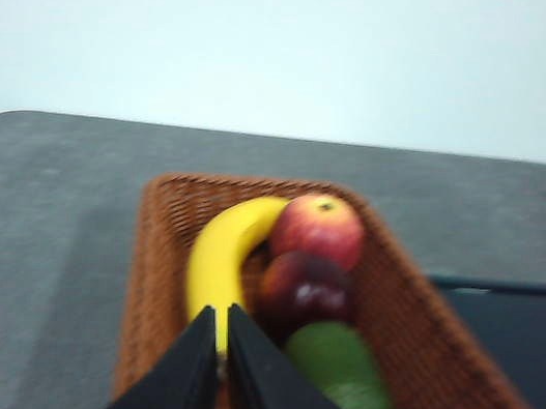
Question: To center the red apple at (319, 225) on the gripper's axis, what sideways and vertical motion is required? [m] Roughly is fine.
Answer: The sideways and vertical offset from the gripper's axis to the red apple at (319, 225) is 0.07 metres right and 0.06 metres down.

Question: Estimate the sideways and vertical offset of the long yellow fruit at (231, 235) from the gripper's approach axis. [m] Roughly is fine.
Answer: To center the long yellow fruit at (231, 235) on the tool axis, the gripper moves 0.01 metres right and 0.07 metres down.

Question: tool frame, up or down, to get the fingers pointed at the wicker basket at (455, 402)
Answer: For pointing at the wicker basket at (455, 402), the required vertical shift in the gripper's frame is down.

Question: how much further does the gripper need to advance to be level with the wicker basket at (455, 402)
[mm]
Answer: The approach-axis offset between the TCP and the wicker basket at (455, 402) is 101 millimetres.

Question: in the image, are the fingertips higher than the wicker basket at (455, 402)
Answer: Yes.

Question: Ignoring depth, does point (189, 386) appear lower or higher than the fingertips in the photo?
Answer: Point (189, 386) is lower in the photo.

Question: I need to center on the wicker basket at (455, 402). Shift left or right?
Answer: Relative to my fingers, the wicker basket at (455, 402) is on my right.

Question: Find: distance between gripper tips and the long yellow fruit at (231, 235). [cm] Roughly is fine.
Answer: Measured from the fingertips, the long yellow fruit at (231, 235) is 23 centimetres away.

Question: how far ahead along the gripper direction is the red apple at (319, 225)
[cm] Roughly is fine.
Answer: In the pointing direction, the distance still to close between the jaws and the red apple at (319, 225) is 21 centimetres.

